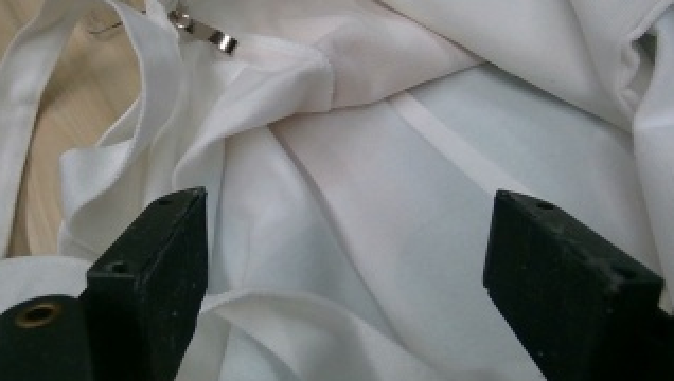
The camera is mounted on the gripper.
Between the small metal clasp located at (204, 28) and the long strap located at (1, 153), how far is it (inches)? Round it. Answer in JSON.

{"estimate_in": 5}

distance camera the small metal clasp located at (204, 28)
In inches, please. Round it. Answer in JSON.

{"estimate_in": 9}

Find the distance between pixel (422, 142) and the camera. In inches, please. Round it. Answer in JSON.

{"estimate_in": 8}

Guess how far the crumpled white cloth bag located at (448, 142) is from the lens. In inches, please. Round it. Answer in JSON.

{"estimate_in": 8}

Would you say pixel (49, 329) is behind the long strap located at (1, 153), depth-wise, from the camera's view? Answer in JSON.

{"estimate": false}

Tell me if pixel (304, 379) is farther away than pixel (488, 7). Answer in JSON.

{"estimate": false}

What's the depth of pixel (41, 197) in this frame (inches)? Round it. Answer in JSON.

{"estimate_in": 8}

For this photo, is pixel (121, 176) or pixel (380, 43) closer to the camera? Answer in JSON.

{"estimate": "pixel (121, 176)"}

